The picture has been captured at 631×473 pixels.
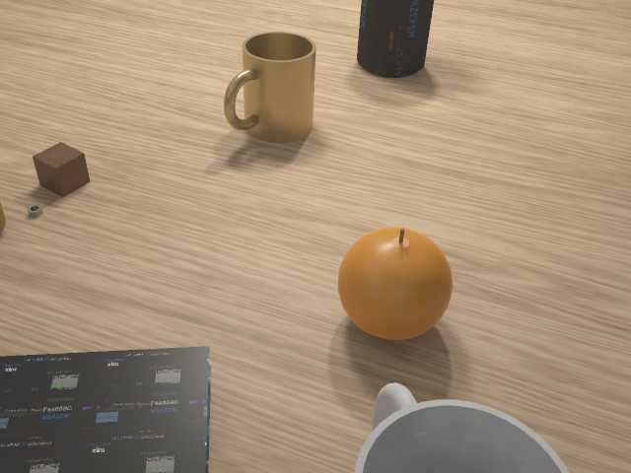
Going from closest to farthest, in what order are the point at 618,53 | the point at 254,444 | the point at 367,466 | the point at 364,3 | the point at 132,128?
the point at 367,466 → the point at 254,444 → the point at 132,128 → the point at 364,3 → the point at 618,53

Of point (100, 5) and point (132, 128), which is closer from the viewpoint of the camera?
point (132, 128)

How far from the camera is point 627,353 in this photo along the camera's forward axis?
44.2cm

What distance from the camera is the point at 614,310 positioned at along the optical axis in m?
0.473

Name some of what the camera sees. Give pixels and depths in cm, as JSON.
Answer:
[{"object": "mug", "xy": [274, 87], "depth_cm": 59.4}]

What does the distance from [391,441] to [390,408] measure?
40 mm

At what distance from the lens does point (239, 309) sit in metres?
0.459

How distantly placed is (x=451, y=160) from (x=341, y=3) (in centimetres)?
39.9

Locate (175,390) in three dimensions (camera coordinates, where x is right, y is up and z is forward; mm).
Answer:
(-80, -87, 382)

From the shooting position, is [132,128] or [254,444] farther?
[132,128]

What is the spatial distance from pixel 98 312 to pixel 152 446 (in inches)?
5.12

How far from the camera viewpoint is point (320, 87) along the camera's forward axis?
72.2cm

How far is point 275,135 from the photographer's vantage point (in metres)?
0.625

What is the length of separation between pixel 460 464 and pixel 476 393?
12.2 centimetres

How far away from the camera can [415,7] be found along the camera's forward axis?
0.693 metres

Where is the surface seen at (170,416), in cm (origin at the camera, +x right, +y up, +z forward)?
(-7.9, -9.8, 36.8)

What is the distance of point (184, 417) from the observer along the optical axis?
14.50 inches

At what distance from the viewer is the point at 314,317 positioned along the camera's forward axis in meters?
0.456
